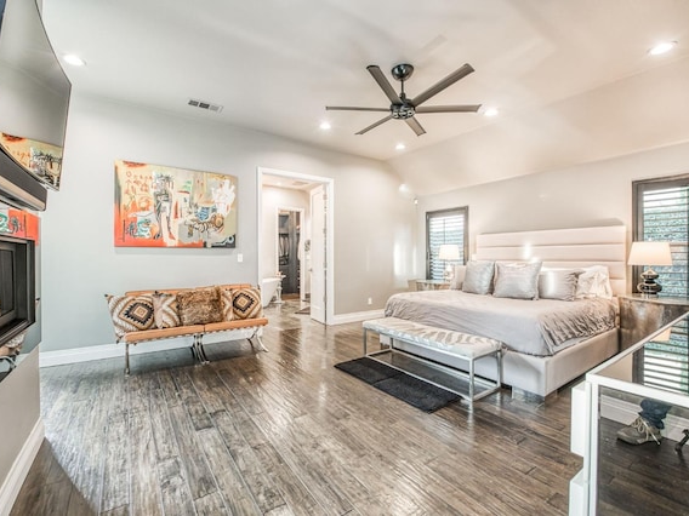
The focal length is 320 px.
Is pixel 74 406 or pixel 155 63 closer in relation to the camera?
pixel 74 406

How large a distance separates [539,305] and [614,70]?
94.4 inches

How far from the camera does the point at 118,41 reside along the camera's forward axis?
2613mm

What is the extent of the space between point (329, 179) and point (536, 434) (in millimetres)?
4399

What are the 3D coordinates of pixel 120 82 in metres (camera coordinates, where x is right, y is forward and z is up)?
(-2.39, 3.25, 1.86)

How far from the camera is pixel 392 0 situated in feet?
7.46

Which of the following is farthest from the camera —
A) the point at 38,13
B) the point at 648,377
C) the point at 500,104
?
the point at 500,104

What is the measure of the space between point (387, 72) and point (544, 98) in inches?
76.6

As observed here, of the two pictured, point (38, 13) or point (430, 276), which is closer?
point (38, 13)

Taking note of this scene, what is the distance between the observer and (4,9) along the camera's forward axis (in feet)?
3.84

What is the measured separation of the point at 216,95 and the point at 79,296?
9.09 feet

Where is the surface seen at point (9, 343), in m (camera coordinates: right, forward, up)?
(-1.69, 1.51, -0.43)

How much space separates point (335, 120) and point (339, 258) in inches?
89.7

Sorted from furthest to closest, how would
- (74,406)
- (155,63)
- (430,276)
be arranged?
(430,276) > (155,63) > (74,406)

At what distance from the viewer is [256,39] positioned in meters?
2.64

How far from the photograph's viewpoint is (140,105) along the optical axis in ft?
12.3

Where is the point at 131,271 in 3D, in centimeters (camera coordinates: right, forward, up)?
(-261, 374, -17)

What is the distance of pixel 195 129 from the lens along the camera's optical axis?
13.6 feet

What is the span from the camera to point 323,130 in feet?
15.1

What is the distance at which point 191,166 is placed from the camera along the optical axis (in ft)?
13.4

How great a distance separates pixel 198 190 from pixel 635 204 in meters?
5.49

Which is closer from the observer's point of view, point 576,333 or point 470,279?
point 576,333

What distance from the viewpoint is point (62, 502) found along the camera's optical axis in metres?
1.50
